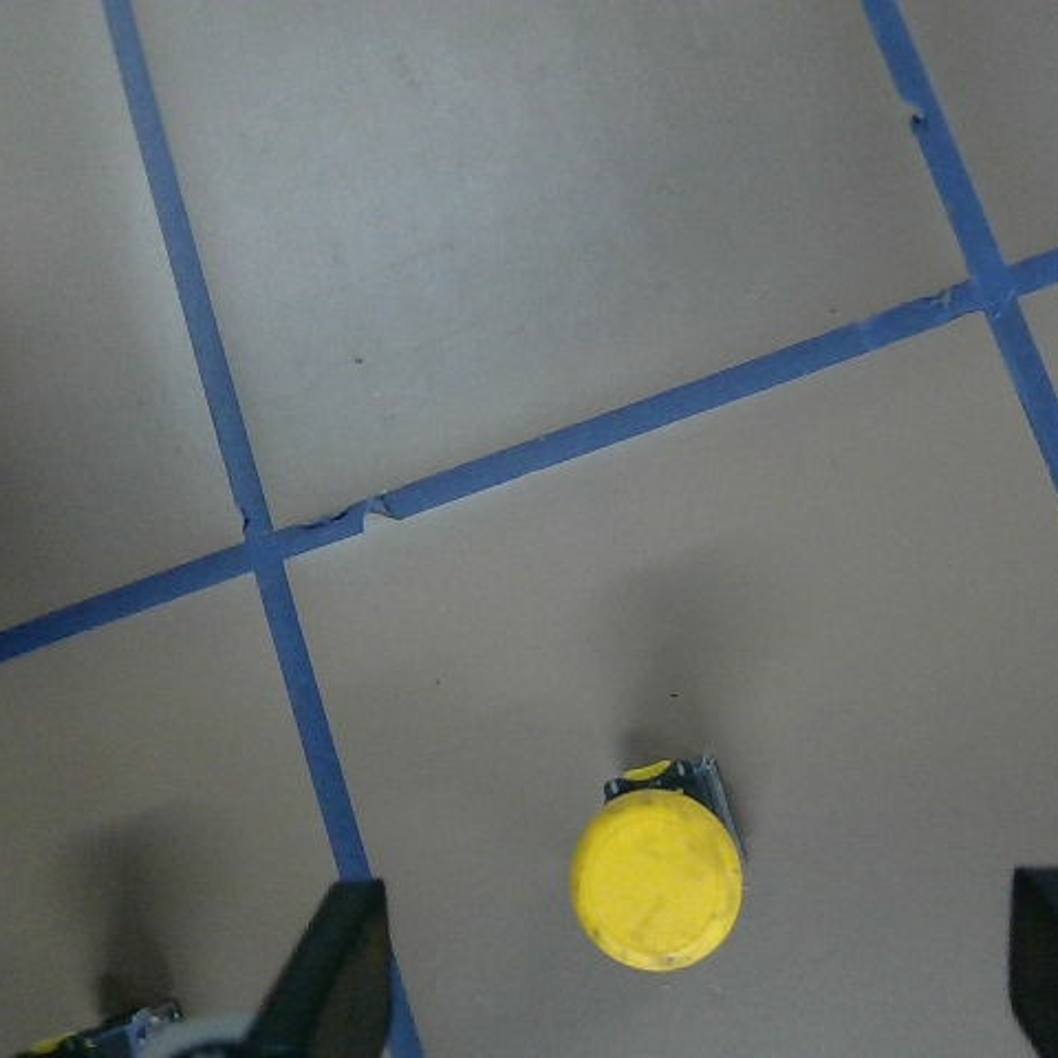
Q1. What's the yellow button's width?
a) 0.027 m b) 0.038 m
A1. b

